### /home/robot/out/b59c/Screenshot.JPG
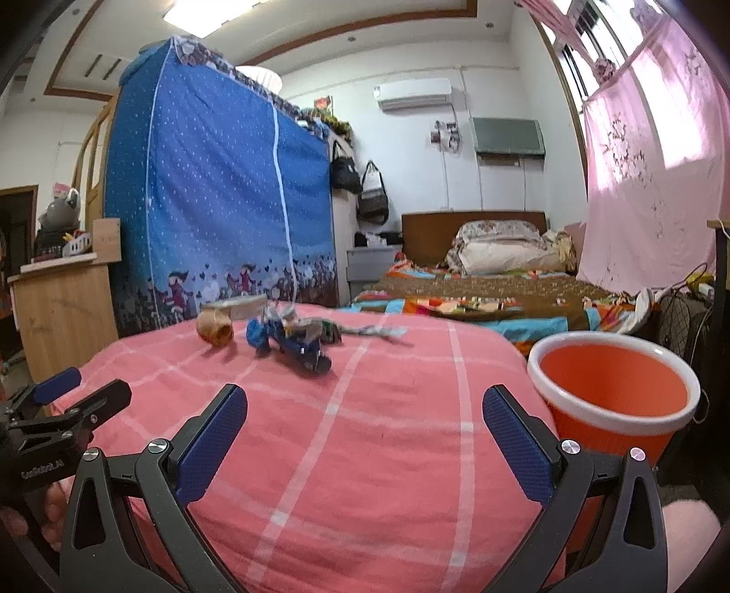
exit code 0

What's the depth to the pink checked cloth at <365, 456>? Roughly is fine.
17 cm
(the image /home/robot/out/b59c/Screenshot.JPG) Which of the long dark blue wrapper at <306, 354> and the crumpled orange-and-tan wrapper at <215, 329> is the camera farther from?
the crumpled orange-and-tan wrapper
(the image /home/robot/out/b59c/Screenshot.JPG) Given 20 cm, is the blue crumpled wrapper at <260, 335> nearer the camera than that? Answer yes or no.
no
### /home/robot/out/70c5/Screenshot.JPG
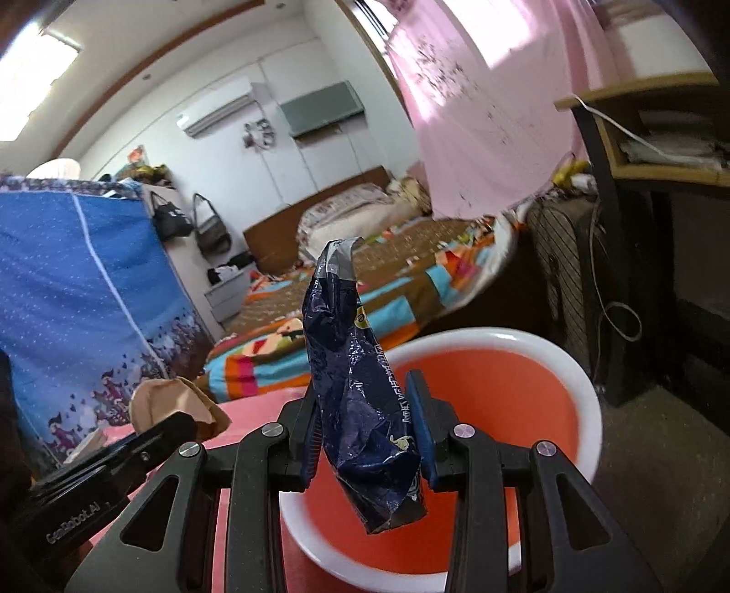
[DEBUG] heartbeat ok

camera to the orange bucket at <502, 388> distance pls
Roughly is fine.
27 cm
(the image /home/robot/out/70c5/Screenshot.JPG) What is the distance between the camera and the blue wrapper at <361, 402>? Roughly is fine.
10 cm
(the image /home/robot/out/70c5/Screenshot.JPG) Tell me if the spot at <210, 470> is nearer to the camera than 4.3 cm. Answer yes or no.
no
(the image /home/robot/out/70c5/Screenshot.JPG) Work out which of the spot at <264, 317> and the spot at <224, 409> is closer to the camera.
the spot at <224, 409>
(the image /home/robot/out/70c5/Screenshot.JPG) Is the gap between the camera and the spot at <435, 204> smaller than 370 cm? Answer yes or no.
yes
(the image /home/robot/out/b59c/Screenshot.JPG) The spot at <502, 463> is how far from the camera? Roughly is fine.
15 cm
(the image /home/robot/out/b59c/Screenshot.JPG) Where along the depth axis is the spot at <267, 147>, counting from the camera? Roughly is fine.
124 cm
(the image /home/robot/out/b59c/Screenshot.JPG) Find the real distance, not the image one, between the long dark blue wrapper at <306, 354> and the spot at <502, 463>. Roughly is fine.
19 cm
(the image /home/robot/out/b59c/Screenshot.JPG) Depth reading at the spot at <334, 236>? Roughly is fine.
218 cm
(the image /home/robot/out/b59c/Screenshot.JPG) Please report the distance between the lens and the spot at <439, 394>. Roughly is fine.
23 cm
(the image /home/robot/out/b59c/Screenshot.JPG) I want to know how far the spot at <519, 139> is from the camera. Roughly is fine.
207 cm
